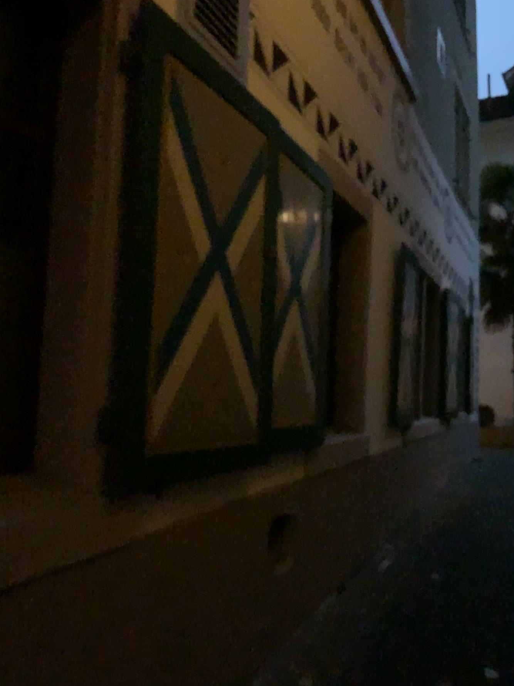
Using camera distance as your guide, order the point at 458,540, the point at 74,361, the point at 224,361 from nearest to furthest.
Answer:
1. the point at 74,361
2. the point at 224,361
3. the point at 458,540

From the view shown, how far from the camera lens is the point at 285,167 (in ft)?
9.58

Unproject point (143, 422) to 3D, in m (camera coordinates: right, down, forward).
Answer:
(-0.35, 0.24, 1.92)

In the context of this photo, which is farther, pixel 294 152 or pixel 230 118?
pixel 294 152

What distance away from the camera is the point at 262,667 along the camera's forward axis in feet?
9.24

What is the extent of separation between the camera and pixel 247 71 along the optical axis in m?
2.72

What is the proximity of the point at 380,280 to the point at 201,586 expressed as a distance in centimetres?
299

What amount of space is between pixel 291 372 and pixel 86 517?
1.45 m

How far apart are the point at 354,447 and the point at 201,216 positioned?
2.50 metres

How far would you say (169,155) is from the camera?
2.05 metres

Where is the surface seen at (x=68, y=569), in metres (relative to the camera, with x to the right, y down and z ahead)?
(-0.51, 0.61, 1.69)

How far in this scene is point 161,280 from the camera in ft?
6.67

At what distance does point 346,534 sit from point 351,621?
720 mm

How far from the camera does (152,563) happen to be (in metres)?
2.05

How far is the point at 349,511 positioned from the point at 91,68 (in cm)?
312

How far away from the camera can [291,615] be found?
3.18m

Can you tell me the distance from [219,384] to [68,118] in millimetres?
1025

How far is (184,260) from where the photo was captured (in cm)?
212

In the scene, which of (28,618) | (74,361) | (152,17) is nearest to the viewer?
(28,618)

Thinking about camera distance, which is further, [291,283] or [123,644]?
[291,283]

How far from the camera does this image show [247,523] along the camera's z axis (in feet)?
8.95

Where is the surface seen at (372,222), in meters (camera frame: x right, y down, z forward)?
(0.85, -0.89, 4.56)

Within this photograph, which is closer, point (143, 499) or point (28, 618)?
point (28, 618)
